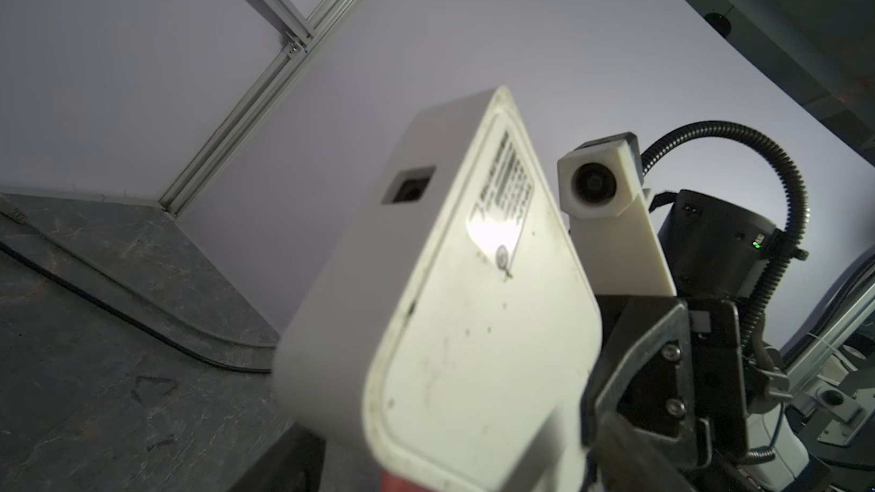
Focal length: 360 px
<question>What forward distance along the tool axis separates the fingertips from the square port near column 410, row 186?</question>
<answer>About 0.6 cm, forward only.</answer>
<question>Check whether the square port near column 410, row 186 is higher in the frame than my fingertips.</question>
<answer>Yes.</answer>
